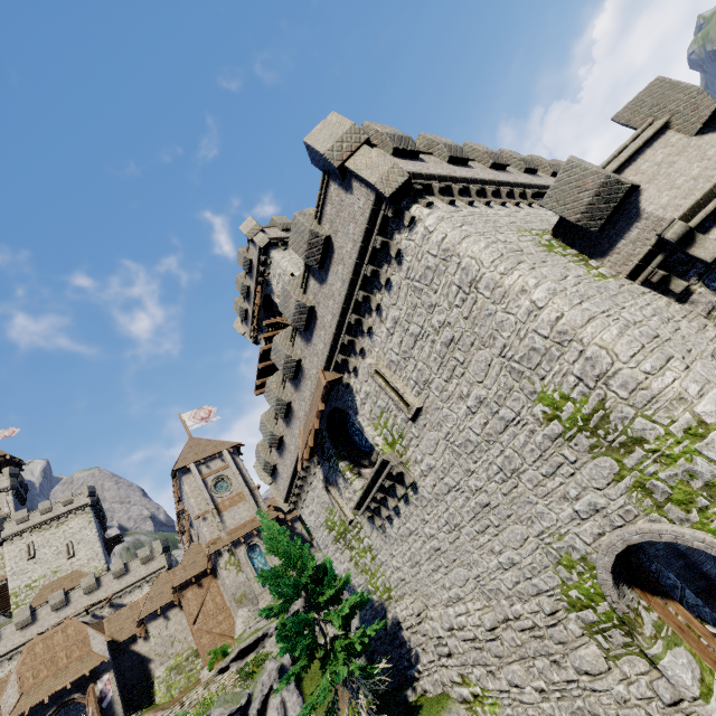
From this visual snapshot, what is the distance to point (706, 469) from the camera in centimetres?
658

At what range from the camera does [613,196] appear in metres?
9.63

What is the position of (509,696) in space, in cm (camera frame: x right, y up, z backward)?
(466, -1040, -1100)

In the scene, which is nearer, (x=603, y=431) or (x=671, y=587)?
(x=603, y=431)

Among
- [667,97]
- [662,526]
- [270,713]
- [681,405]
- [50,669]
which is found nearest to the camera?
[681,405]

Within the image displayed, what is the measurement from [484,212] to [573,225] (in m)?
2.64

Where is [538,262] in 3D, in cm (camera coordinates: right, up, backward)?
(461, 244, -913)

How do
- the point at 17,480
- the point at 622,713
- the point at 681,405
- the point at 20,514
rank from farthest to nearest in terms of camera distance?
the point at 17,480 → the point at 20,514 → the point at 622,713 → the point at 681,405

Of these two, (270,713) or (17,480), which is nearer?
(270,713)

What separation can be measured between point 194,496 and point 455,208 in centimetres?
3497

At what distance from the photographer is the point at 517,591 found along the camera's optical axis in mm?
10680

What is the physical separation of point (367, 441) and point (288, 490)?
27.8 ft

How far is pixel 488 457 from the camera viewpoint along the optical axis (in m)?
10.3

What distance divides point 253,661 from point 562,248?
2908 cm

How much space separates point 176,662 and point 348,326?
113 feet

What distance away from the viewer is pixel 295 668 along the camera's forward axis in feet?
42.1

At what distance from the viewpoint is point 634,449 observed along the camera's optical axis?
7.39m

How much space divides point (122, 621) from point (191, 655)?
878cm

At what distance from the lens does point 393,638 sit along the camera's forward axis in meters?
16.0

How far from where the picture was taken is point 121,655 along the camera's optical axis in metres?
31.5

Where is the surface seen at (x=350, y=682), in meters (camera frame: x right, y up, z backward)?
(-0.27, -11.88, -13.09)

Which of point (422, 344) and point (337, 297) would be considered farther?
point (337, 297)

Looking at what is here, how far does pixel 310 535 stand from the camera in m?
40.6
